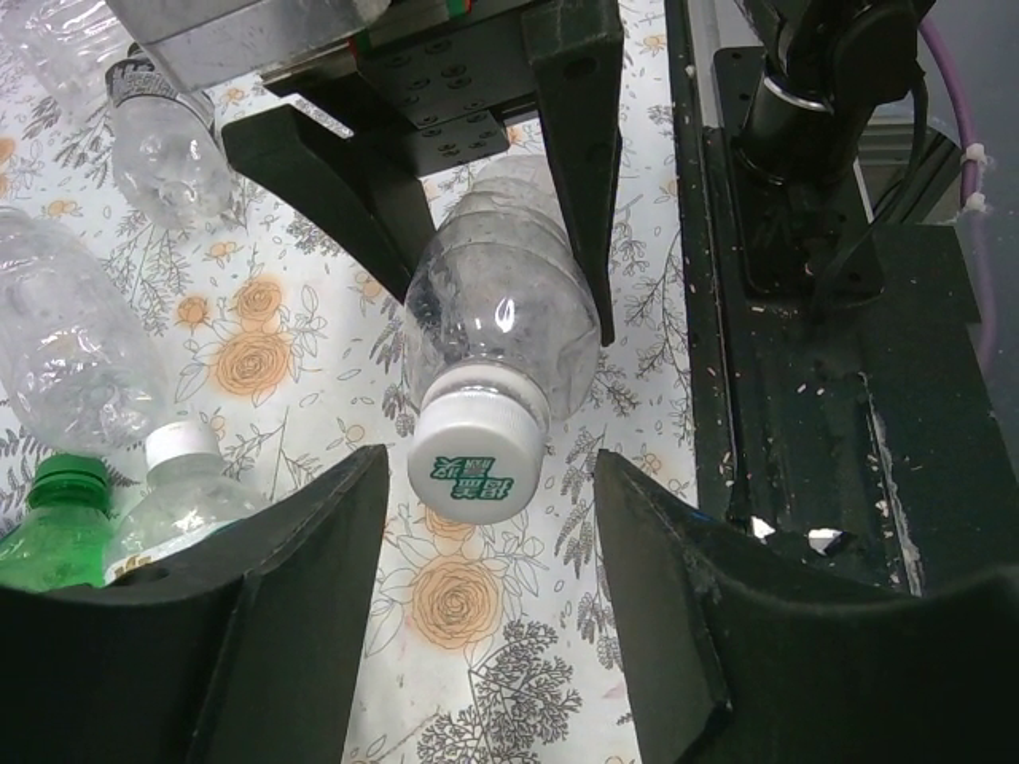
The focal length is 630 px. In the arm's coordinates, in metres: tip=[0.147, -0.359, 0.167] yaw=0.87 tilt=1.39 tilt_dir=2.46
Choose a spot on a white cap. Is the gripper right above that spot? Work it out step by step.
White cap: pixel (188, 436)
Where the gripper would land: (491, 463)
Offset right in the picture ≈ -0.143 m
Offset up in the picture ≈ 0.057 m
Picture right, in the arm's axes = (cos(yaw), sin(yaw)) = (cos(0.87), sin(0.87)) = (0.645, 0.764)
Picture up, in the arm's axes = (-sin(yaw), cos(yaw)) = (-0.764, 0.645)
Move = offset right × picture right + offset up × picture up = -0.143 × (0.645, 0.764) + 0.057 × (-0.764, 0.645) = (-0.136, -0.072) m
New position = tip + move = (0.147, -0.359) + (-0.136, -0.072) = (0.011, -0.431) m
Length of the move = √((-0.136)² + (-0.072)²) = 0.154 m
Lined up (within 0.02 m)? 0.154 ≥ 0.02, so no
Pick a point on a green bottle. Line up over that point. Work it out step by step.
Green bottle: pixel (54, 549)
Where the gripper would land: (491, 463)
Offset right in the picture ≈ -0.191 m
Offset up in the picture ≈ 0.008 m (measured in the arm's xy plane; from this camera angle, the point appears below the landing spot)
Picture right, in the arm's axes = (cos(yaw), sin(yaw)) = (cos(0.87), sin(0.87)) = (0.645, 0.764)
Picture up, in the arm's axes = (-sin(yaw), cos(yaw)) = (-0.764, 0.645)
Move = offset right × picture right + offset up × picture up = -0.191 × (0.645, 0.764) + 0.008 × (-0.764, 0.645) = (-0.129, -0.141) m
New position = tip + move = (0.147, -0.359) + (-0.129, -0.141) = (0.018, -0.500) m
Length of the move = √((-0.129)² + (-0.141)²) = 0.191 m
Lined up already (within 0.02 m)? 0.191 ≥ 0.02, so no
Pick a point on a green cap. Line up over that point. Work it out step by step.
Green cap: pixel (69, 478)
Where the gripper would land: (491, 463)
Offset right in the picture ≈ -0.208 m
Offset up in the picture ≈ 0.045 m (measured in the arm's xy plane; from this camera angle, the point appears below the landing spot)
Picture right, in the arm's axes = (cos(yaw), sin(yaw)) = (cos(0.87), sin(0.87)) = (0.645, 0.764)
Picture up, in the arm's axes = (-sin(yaw), cos(yaw)) = (-0.764, 0.645)
Move = offset right × picture right + offset up × picture up = -0.208 × (0.645, 0.764) + 0.045 × (-0.764, 0.645) = (-0.169, -0.130) m
New position = tip + move = (0.147, -0.359) + (-0.169, -0.130) = (-0.022, -0.489) m
Length of the move = √((-0.169)² + (-0.130)²) = 0.213 m
Lined up already (within 0.02 m)? 0.213 ≥ 0.02, so no
